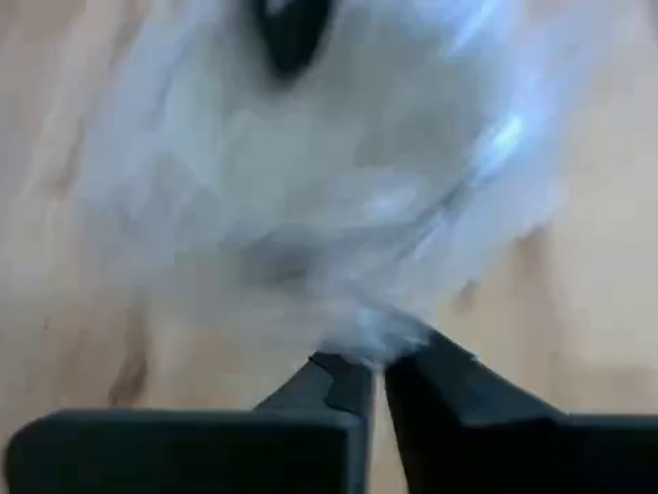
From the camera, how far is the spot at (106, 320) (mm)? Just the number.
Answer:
218
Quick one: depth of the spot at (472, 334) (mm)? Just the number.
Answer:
213
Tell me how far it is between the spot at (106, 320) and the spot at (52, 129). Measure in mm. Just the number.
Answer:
134
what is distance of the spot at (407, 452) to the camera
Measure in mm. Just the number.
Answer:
75
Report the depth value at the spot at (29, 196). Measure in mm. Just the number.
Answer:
251
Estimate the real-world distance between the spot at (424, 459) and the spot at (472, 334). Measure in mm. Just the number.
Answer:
157
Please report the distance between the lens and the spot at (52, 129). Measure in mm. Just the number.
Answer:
270
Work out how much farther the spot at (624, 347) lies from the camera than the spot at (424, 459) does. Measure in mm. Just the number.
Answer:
142
